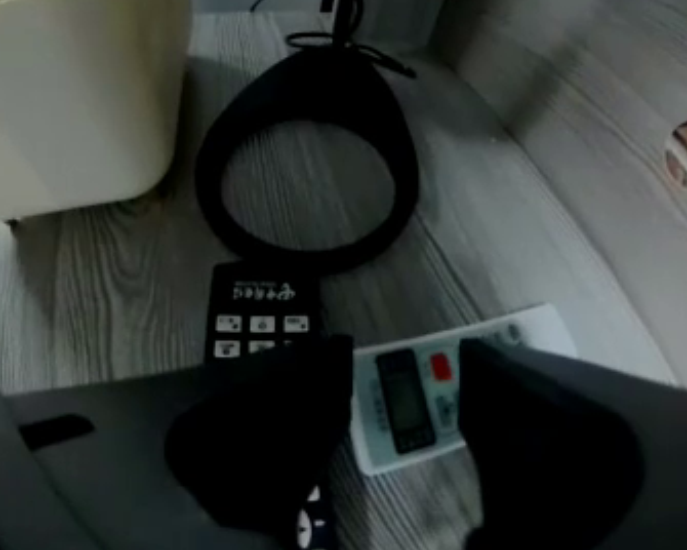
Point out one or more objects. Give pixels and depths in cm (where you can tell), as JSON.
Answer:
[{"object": "black remote", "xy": [261, 306], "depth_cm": 14.0}, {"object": "bin", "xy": [48, 54]}, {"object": "white remote", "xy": [411, 397], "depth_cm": 14.1}, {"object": "wooden shelf board", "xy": [126, 269], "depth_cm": 15.8}, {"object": "lamp", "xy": [306, 165], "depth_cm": 20.0}]

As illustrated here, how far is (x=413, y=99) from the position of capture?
0.248m

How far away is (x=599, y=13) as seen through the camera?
12.4 centimetres

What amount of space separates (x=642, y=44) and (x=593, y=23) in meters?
0.045

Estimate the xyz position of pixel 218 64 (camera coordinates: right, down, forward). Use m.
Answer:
(-0.120, -0.178, 0.229)

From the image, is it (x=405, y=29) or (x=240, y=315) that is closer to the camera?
(x=240, y=315)

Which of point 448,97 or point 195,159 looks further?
point 448,97

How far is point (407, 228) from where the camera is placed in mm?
191

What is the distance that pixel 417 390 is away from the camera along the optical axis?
0.467 ft

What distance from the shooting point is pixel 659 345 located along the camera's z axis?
0.577 ft

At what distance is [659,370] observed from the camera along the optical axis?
0.553ft

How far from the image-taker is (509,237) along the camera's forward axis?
0.199 meters

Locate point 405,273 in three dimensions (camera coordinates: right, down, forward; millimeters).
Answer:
(35, 0, 178)

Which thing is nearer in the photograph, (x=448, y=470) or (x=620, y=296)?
(x=448, y=470)

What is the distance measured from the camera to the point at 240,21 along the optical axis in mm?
262

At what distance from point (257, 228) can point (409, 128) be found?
0.488 ft

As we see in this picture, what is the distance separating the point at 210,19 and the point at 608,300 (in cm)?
46.9

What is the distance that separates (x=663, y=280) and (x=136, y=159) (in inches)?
13.79
